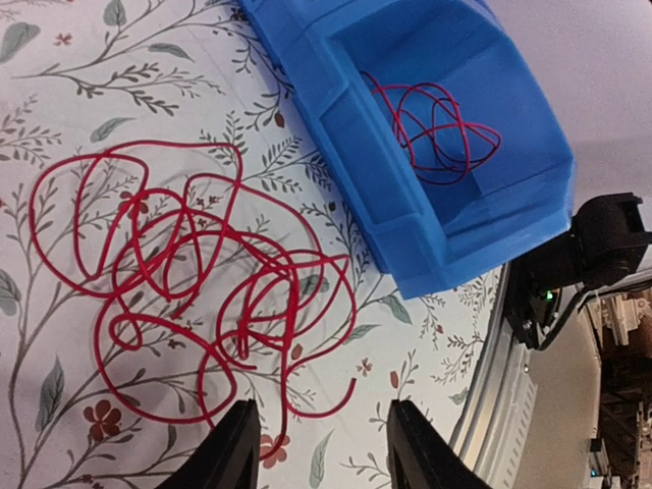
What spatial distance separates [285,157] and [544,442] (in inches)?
16.55

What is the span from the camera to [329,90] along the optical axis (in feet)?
0.54

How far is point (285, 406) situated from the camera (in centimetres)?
14.6

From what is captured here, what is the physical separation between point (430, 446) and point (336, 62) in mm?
162

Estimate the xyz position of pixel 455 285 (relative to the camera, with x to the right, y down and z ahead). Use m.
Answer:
(0.064, 0.022, 0.157)

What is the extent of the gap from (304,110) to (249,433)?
17.6 centimetres

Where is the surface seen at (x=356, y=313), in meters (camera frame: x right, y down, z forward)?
(0.018, 0.040, 0.188)

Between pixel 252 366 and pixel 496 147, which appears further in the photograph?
pixel 496 147

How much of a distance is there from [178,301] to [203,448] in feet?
0.25

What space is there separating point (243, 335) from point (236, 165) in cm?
8.3

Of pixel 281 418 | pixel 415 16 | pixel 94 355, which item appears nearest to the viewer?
pixel 94 355

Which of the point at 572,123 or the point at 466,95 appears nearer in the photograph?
the point at 466,95

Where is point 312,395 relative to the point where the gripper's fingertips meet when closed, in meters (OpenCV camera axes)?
(-0.006, 0.023, 0.062)

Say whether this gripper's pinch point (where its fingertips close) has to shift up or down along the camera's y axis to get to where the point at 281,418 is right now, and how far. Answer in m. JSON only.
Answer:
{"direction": "down", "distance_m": 0.029}

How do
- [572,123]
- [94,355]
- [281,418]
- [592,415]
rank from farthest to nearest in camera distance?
[592,415]
[572,123]
[281,418]
[94,355]

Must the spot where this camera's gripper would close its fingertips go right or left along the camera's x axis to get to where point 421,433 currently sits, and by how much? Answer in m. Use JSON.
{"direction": "right", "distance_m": 0.023}

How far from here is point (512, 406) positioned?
27.1 cm

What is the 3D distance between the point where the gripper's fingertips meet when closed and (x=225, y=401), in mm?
57

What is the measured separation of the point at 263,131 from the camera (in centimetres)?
18.7

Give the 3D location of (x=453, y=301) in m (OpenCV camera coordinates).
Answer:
(0.101, 0.047, 0.254)

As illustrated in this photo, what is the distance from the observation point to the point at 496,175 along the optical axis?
12.87 inches

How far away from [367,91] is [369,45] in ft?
0.15

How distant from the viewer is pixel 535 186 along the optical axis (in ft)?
0.76

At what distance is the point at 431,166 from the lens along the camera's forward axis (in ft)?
0.94

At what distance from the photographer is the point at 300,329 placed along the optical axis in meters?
0.16

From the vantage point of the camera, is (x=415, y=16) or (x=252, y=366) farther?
(x=415, y=16)

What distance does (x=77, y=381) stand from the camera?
9.7 cm
